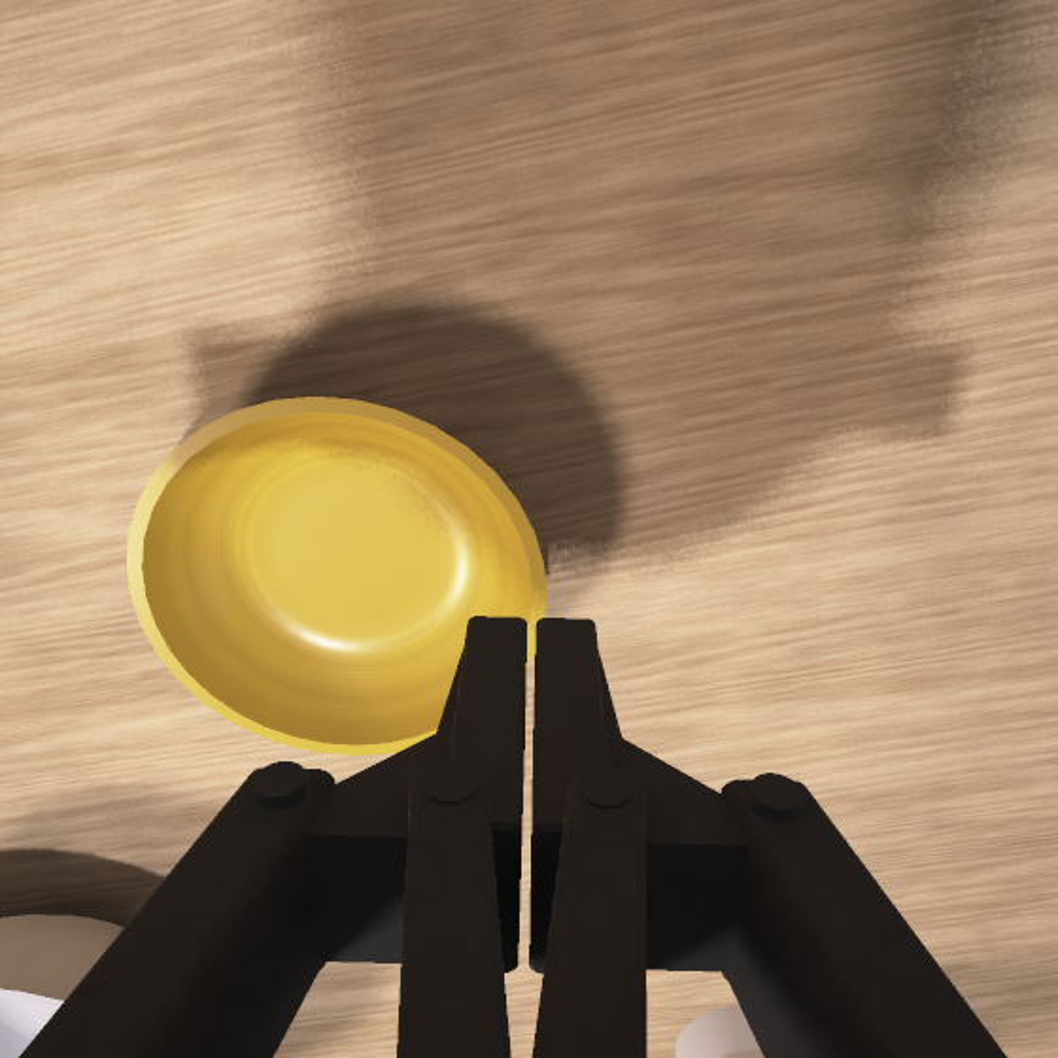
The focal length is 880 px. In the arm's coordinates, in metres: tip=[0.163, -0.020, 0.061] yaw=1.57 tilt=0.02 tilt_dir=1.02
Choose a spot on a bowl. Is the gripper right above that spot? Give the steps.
Bowl: pixel (327, 569)
Where the gripper would land: (529, 435)
Offset right in the picture ≈ -0.044 m
Offset up in the picture ≈ -0.031 m
Picture right, in the arm's axes = (cos(yaw), sin(yaw)) = (cos(1.57), sin(1.57)) = (0.001, 1.000)
Picture up, in the arm's axes = (-sin(yaw), cos(yaw)) = (-1.000, 0.001)
Move = offset right · picture right + offset up · picture up = -0.044 · (0.001, 1.000) + (-0.031) · (-1.000, 0.001) = (0.031, -0.044) m
Goal = tip + move = (0.163, -0.020) + (0.031, -0.044) = (0.194, -0.064) m
Distance to move = √(0.031² + (-0.044)²) = 0.054 m
Lined up (within 0.02 m)? 0.054 ≥ 0.02, so no
